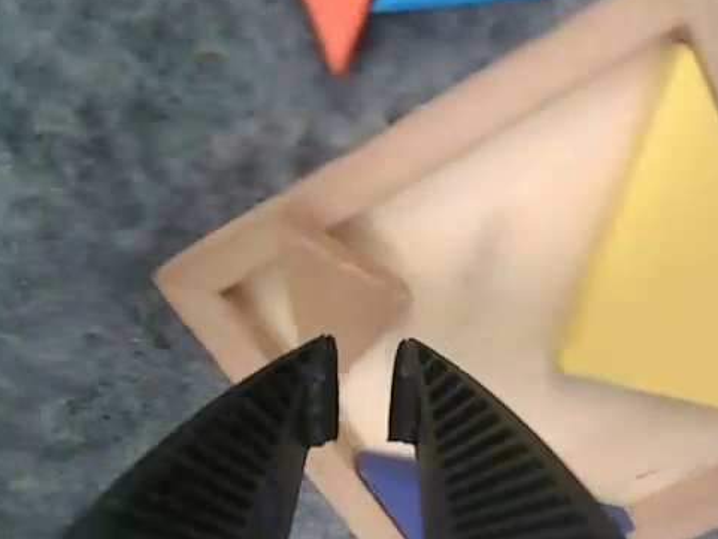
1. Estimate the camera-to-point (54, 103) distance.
13.5 cm
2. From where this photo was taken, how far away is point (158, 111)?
13.5 cm
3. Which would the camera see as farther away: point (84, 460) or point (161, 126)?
point (84, 460)
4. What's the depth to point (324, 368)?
11.6 cm
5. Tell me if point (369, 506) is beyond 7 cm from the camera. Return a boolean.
true
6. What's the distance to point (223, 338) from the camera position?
14.5 cm
